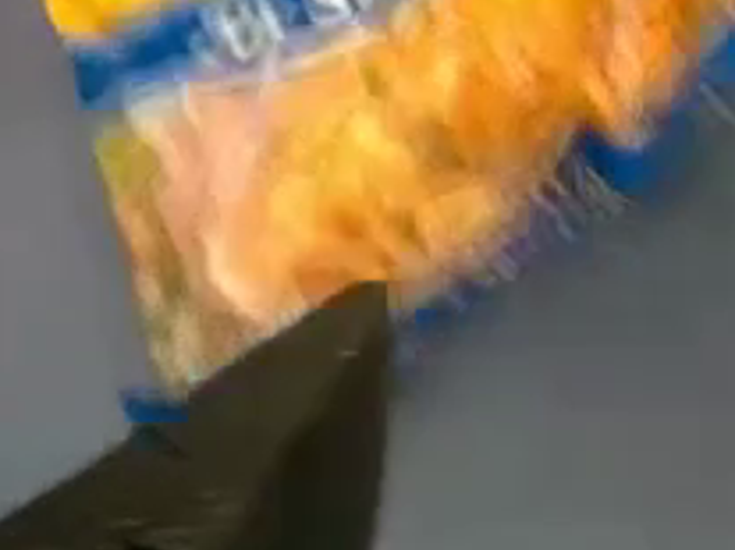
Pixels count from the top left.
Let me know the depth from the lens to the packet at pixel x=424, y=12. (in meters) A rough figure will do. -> 0.16 m
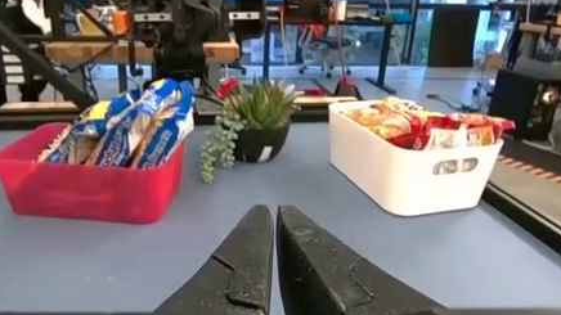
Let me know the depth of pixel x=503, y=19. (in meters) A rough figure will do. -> 4.19 m
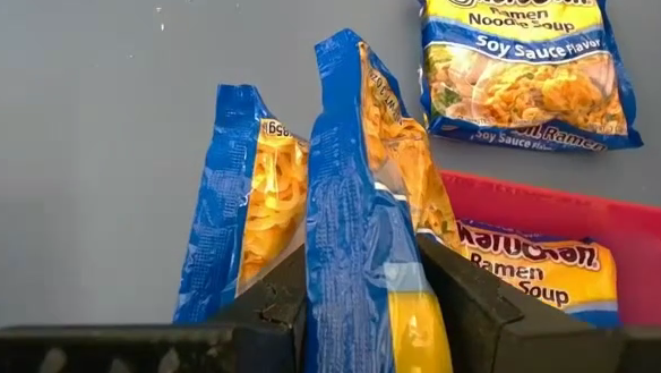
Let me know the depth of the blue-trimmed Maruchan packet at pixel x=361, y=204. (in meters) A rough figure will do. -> 0.08 m
